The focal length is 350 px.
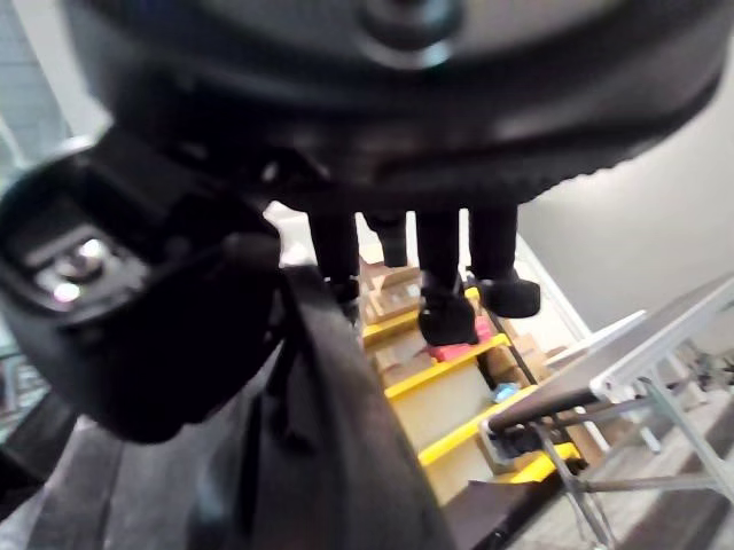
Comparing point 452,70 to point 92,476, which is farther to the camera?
point 92,476

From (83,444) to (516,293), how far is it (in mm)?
139

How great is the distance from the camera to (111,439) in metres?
0.091

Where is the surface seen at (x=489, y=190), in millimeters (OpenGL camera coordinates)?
(21, 16, -63)

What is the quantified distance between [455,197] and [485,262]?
6.7cm

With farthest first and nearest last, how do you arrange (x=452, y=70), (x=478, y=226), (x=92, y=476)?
(x=478, y=226), (x=92, y=476), (x=452, y=70)

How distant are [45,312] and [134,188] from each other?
0.021 meters

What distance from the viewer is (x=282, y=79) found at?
0.046 metres

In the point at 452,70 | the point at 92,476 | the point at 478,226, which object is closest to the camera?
the point at 452,70

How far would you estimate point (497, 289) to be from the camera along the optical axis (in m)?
0.129

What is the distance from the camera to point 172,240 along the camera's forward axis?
0.172 ft

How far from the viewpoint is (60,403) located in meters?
0.137

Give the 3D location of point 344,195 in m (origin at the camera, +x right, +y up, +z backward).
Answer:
(-0.006, 0.016, -0.065)

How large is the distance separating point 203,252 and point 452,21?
46mm

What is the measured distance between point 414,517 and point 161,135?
2.97 inches

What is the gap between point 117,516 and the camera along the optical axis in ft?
0.263

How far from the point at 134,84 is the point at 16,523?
11.6cm

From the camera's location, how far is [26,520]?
0.285ft

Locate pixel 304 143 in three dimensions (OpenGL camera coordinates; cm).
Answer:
(-1.1, 2.1, -5.4)

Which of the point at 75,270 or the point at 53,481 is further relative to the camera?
the point at 53,481

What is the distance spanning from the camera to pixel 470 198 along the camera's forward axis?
0.066 meters

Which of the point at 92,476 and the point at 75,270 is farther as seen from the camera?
the point at 92,476

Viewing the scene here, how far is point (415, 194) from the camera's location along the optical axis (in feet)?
0.210
